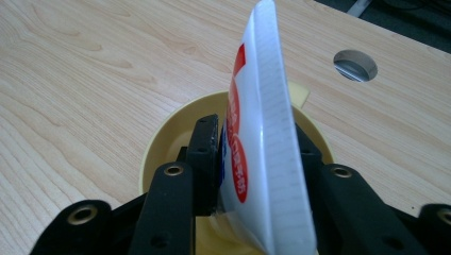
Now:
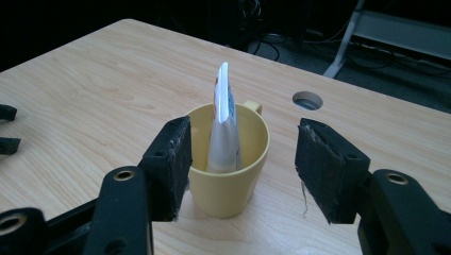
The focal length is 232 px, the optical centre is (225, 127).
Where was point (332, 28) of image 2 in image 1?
out of view
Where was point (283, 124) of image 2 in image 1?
[320, 103]
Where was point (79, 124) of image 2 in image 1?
[20, 89]
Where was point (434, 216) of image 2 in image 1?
on the gripper
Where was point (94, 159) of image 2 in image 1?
[41, 149]
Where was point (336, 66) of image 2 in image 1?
[362, 5]
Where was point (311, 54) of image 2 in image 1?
out of view
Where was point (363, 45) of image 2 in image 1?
out of view
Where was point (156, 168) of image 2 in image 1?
on the gripper
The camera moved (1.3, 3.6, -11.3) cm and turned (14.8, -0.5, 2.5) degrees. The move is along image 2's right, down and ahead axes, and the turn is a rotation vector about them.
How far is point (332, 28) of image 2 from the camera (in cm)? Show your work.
In image 1: out of view, so can't triangulate
Depth ≈ 177.9 cm
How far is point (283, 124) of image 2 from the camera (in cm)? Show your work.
In image 1: (320, 103)
Lens distortion: small
Without the rotation = (320, 103) rotated by (-14.8, 0.5, -2.5) degrees = (323, 159)
Parallax in x = 323 - 283 = 40 px
Pixels from centre = 323 - 225 = 98 px
Depth = (focal length · move right - pixels from centre · move ahead) / parallax = (232 · 1.3 - 98 · (-11.3)) / 40 = (301.6 - (-1107.4)) / 40 = 1409 / 40 = 35.2 cm
